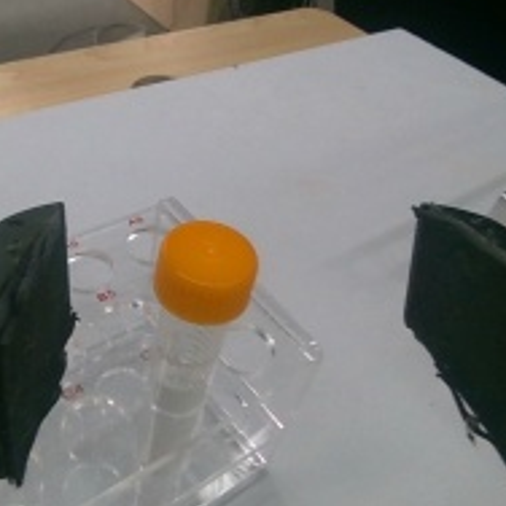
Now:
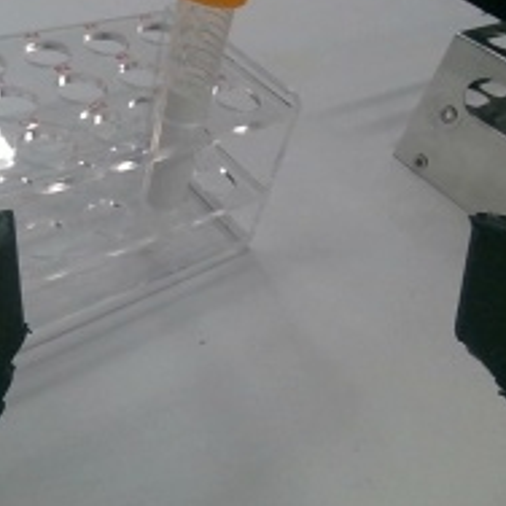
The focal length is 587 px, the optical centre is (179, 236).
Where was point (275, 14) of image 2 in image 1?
[289, 121]
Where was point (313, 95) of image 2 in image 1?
[334, 230]
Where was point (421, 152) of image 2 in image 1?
hidden
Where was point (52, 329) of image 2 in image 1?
out of view
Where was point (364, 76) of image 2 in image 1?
[390, 198]
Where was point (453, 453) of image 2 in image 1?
out of view
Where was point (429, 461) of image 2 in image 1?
out of view
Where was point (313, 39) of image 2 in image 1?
[332, 150]
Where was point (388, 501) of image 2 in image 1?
out of view
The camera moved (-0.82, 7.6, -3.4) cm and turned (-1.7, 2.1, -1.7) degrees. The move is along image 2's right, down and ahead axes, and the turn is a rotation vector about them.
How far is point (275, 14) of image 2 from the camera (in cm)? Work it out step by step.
In image 1: (289, 121)
Lens distortion: small
Corrected for the turn = (289, 121) rotated by (1.7, -2.1, 1.7) degrees = (271, 107)
Shift in y = 107 - 14 = 93 px
Pixels from centre = 107 - 236 = -129 px
Depth = (focal length * move down - pixels from centre * move ahead) / shift = (587 * 7.6 - (-129) * (-3.4)) / 93 = (4461.2 - 438.6) / 93 = 4022.6 / 93 = 43.3 cm
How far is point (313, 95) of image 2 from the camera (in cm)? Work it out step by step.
In image 1: (334, 230)
Lens distortion: small
Corrected for the turn = (334, 230) rotated by (1.7, -2.1, 1.7) degrees = (312, 217)
Shift in y = 217 - 95 = 122 px
Pixels from centre = 217 - 236 = -19 px
Depth = (focal length * move down - pixels from centre * move ahead) / shift = (587 * 7.6 - (-19) * (-3.4)) / 122 = (4461.2 - 64.6) / 122 = 4396.6 / 122 = 36.0 cm
